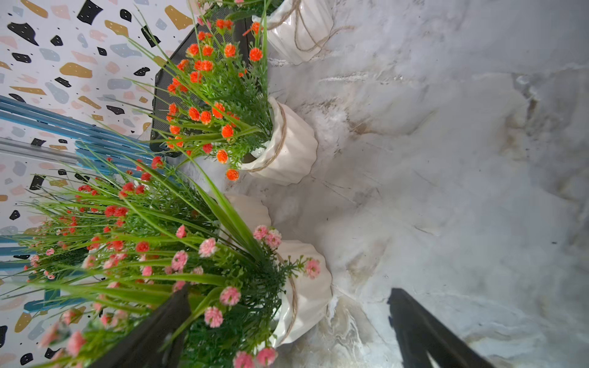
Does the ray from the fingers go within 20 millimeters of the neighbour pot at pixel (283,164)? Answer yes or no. yes
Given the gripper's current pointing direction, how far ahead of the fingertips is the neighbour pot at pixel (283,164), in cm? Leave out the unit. 16
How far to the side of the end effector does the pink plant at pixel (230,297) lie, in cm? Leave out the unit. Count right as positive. -3
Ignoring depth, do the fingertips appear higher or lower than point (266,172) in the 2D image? lower
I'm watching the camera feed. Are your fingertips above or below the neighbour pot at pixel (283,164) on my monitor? below
